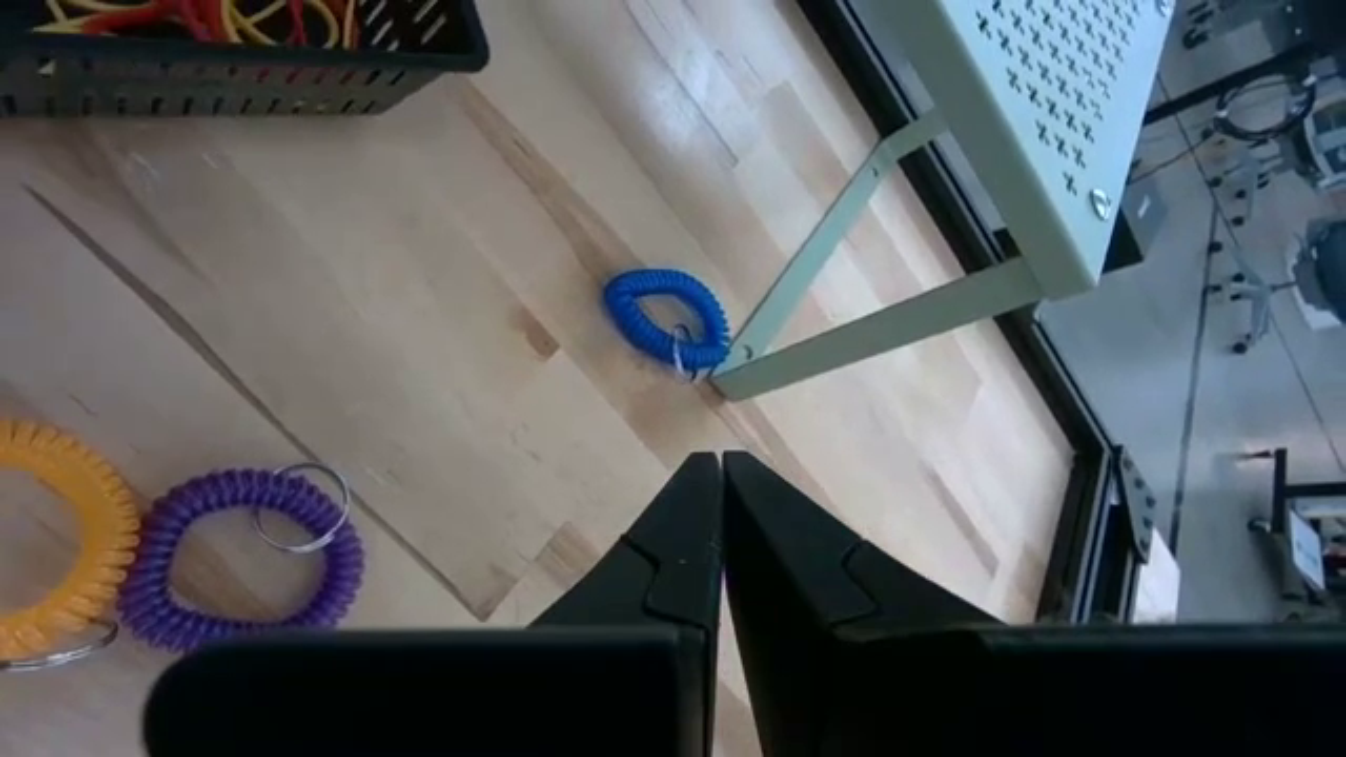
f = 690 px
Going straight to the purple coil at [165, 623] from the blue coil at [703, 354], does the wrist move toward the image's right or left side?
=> left
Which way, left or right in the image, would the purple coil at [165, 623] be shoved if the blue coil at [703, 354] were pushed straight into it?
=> left
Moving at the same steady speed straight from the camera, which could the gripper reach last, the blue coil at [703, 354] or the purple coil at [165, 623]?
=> the blue coil
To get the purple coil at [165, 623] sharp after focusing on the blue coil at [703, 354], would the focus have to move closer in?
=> yes
